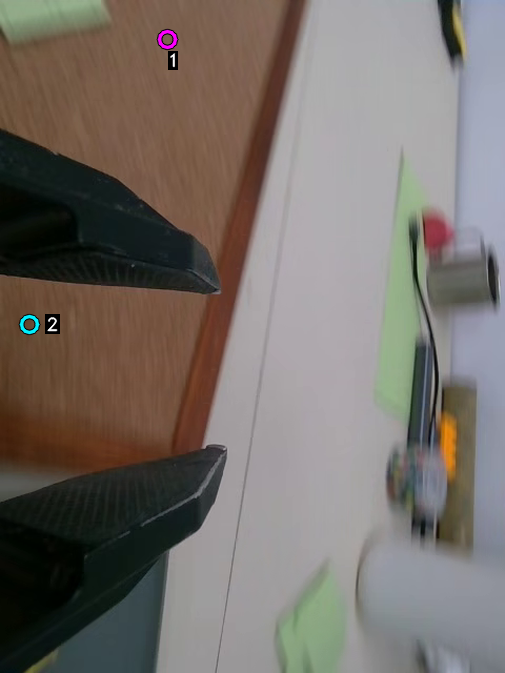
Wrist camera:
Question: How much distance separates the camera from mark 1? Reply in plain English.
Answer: Mark 1 appears at a camera distance of 207 mm.

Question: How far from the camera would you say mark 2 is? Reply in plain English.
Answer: As far as I can tell, mark 2 is 148 mm from the camera.

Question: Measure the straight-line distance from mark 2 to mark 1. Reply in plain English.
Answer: The straight-line distance between mark 2 and mark 1 is 161 mm.

